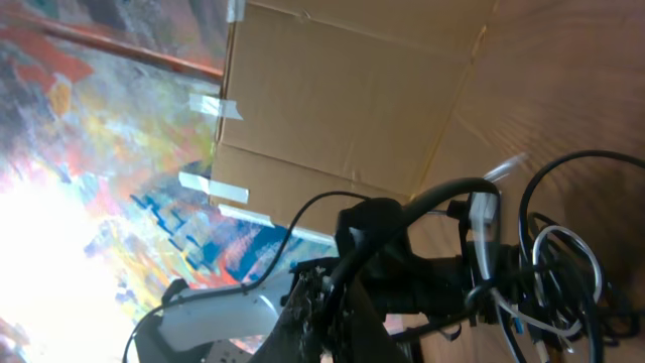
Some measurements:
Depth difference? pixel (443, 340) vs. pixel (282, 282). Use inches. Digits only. 6.4
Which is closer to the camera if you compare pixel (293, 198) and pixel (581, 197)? pixel (581, 197)
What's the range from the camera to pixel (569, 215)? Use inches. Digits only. 13.6
